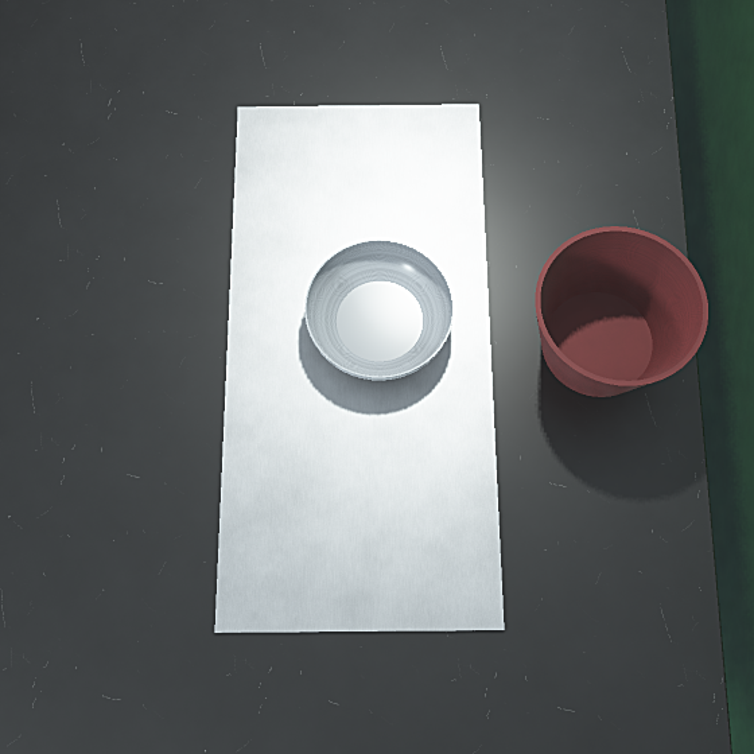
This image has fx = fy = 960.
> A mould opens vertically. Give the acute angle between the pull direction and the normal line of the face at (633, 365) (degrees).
0
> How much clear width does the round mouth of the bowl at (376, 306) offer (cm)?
13
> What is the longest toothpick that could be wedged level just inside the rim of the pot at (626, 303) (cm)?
13
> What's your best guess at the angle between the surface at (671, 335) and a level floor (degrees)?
78
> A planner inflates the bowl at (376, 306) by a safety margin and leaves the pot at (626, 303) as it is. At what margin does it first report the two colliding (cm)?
7
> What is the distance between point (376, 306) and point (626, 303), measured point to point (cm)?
23
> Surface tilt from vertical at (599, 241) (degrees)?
12
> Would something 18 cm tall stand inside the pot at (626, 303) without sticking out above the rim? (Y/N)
N
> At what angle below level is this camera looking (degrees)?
72
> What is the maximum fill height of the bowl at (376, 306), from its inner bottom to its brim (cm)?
3
